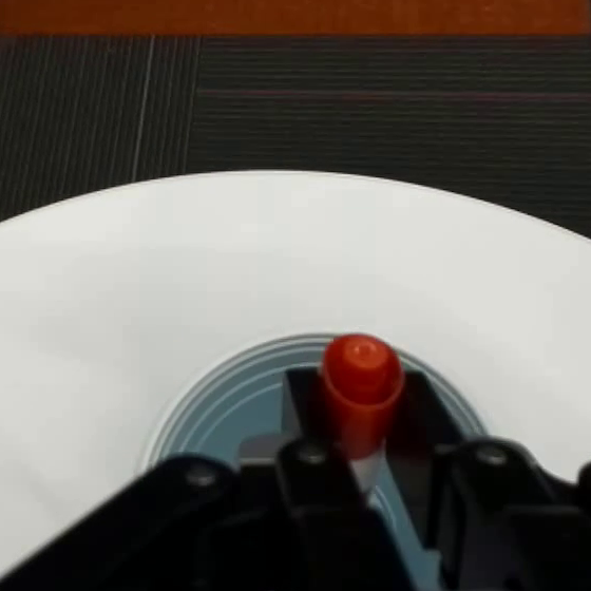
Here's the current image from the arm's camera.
I need the width of the red marker. Answer in a sentence.
=> From the image, the width of the red marker is estimated at 1.3 cm.
What is the distance between the camera and the red marker? Answer in a sentence.
=> In camera coordinates, the red marker has a depth of 15.2 cm.
